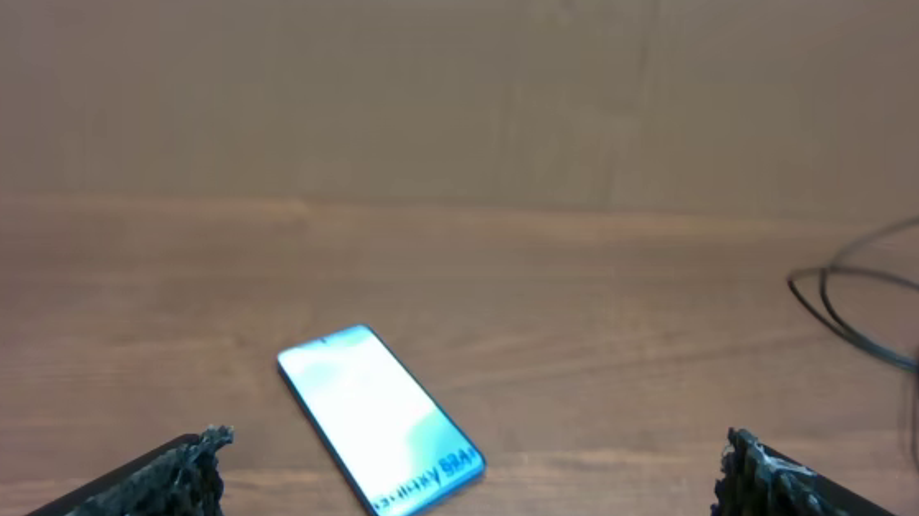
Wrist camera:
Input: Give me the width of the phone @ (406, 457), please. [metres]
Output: Approximately 0.075 metres
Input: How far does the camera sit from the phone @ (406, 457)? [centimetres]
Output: Approximately 32.2 centimetres
